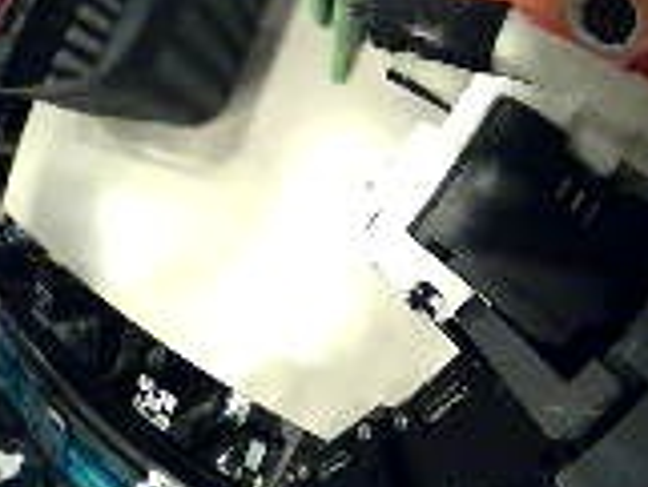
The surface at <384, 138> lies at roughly 9.9 inches from the camera.
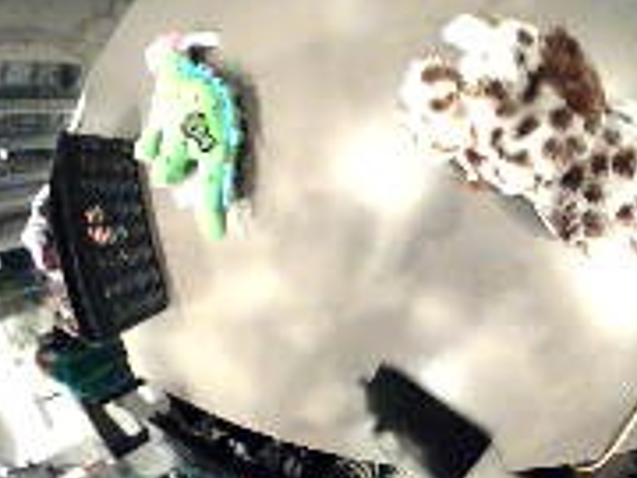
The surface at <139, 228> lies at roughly 16.7 inches from the camera.
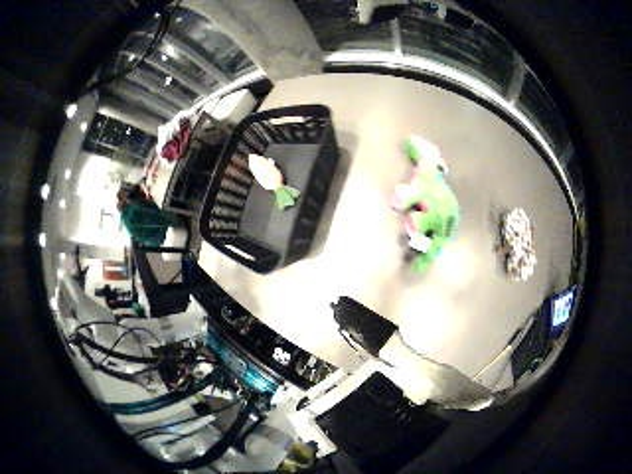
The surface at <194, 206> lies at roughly 67.5 inches from the camera.
